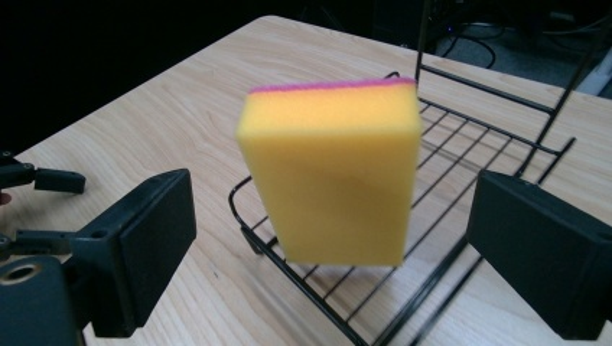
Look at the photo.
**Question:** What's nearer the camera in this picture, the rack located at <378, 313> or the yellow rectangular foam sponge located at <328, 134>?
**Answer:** The yellow rectangular foam sponge

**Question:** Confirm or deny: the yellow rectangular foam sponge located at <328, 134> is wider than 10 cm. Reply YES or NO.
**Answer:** NO

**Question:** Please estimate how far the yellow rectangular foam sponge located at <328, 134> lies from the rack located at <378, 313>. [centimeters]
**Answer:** 14.3 cm

